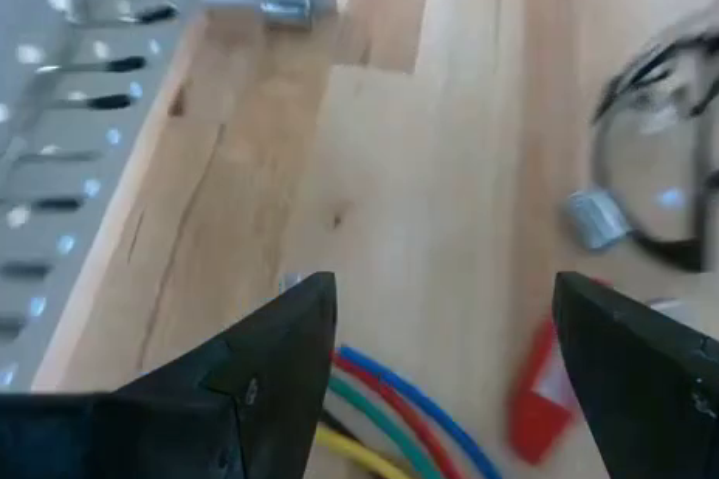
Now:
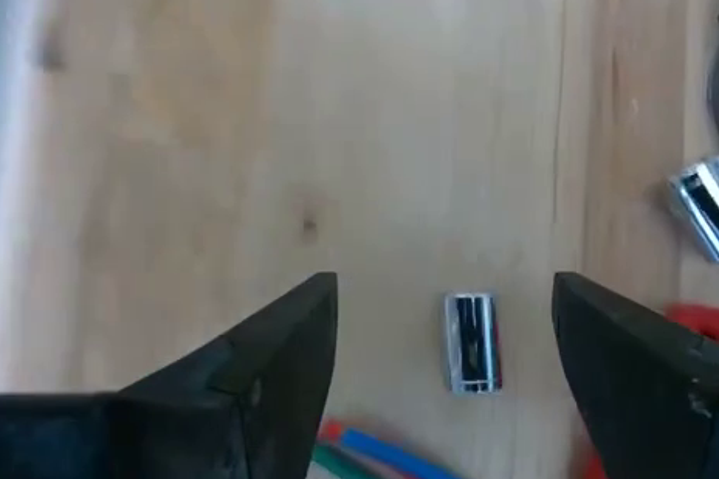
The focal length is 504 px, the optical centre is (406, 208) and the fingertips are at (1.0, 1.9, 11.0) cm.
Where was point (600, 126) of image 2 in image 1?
[524, 170]
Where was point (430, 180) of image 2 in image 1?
[417, 196]
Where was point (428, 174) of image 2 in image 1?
[416, 192]
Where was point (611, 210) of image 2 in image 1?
[531, 218]
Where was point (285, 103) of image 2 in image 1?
[328, 147]
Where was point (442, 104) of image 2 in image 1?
[426, 154]
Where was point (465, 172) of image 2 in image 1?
[439, 192]
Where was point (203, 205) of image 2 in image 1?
[266, 204]
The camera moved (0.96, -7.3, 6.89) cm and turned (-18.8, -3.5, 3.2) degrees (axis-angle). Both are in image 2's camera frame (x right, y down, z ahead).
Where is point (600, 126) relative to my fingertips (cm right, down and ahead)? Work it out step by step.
Match in image 1: (524, 170)
Lens distortion: small
Without the rotation = (524, 170) rotated by (18.8, 3.5, -3.2) degrees = (562, -18)
Parallax in y = -18 - 126 = -144 px
Pixels from centre = -18 - 208 = -226 px
Depth = (focal length * move down - pixels from centre * move ahead) / parallax = (504 * (-7.3) - (-226) * 6.89) / (-144) = (-3679.2 - (-1557.14)) / (-144) = -2122.06 / (-144) = 14.7 cm
Right of the camera = (x - centre x) * depth / focal length = (600 - 406) * 14.7 / 504 = 5.7 cm
Down from the camera = (y - centre y) * depth / focal length = (126 - 208) * 14.7 / 504 = -2.4 cm
Offset = (right, down, depth) - fingertips = (5.7, -2.4, 14.7) - (1.0, 1.9, 11.0) = (4.7, -4.3, 3.7) cm
Between the fingers? no
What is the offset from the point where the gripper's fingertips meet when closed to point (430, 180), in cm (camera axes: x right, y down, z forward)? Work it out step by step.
Match in image 1: (417, 196)
Lens distortion: small
Without the rotation = (417, 196) rotated by (18.8, 3.5, -3.2) degrees = (444, 21)
Parallax in y = 21 - 180 = -159 px
Pixels from centre = 21 - 208 = -187 px
Depth = (focal length * move down - pixels from centre * move ahead) / parallax = (504 * (-7.3) - (-187) * 6.89) / (-159) = (-3679.2 - (-1288.43)) / (-159) = -2390.77 / (-159) = 15.0 cm
Right of the camera = (x - centre x) * depth / focal length = (430 - 406) * 15.0 / 504 = 0.7 cm
Down from the camera = (y - centre y) * depth / focal length = (180 - 208) * 15.0 / 504 = -0.8 cm
Offset = (right, down, depth) - fingertips = (0.7, -0.8, 15.0) - (1.0, 1.9, 11.0) = (-0.3, -2.7, 4.0) cm
Between the fingers? no
